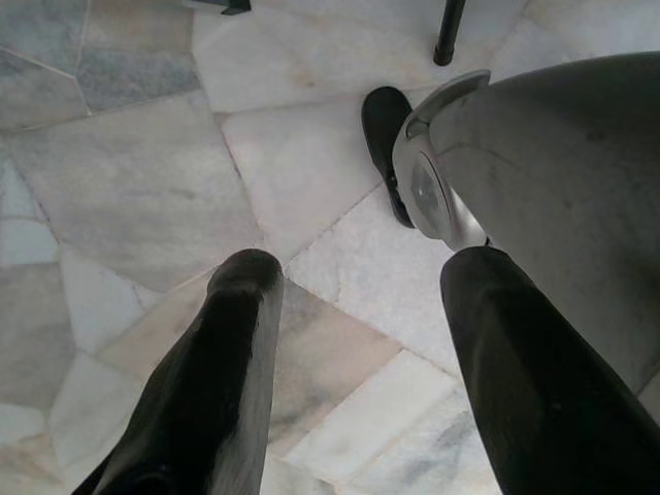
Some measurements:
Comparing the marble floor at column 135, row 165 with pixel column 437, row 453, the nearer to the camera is the marble floor at column 135, row 165.
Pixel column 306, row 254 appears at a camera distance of 63 cm.
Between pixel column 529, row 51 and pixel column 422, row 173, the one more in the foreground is pixel column 422, row 173.
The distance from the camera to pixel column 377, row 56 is 55 cm.
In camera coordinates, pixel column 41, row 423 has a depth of 81 cm.
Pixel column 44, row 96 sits 60 cm from the camera.
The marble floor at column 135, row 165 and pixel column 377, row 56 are 38 cm apart.
